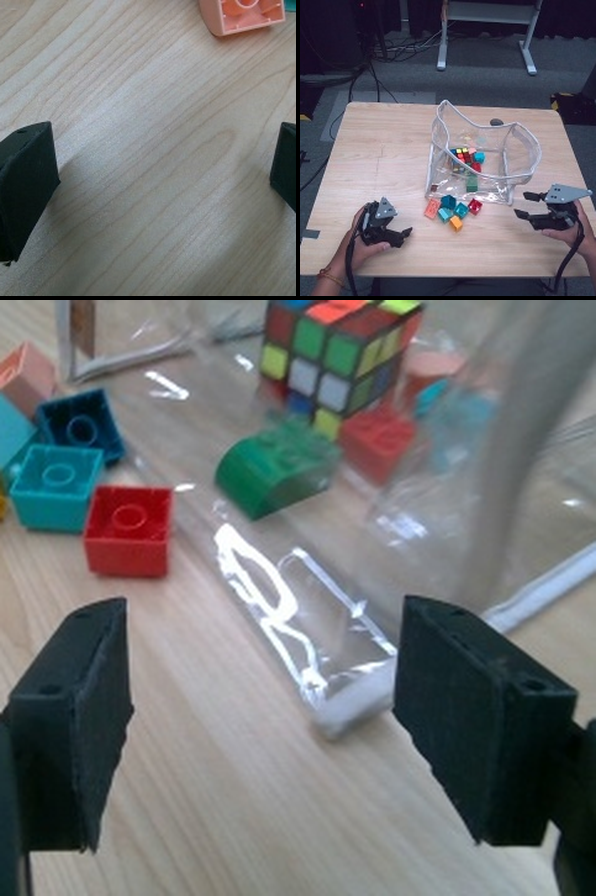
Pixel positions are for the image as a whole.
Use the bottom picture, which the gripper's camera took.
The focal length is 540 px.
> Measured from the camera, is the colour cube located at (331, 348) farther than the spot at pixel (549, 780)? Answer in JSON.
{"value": true}
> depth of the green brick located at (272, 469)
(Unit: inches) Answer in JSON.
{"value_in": 9.3}
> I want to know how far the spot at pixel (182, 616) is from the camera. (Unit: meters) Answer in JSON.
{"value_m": 0.206}
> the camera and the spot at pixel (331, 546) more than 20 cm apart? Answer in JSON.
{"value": true}
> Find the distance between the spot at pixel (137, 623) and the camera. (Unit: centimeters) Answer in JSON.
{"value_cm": 20.0}
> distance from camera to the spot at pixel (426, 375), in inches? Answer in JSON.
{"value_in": 11.2}
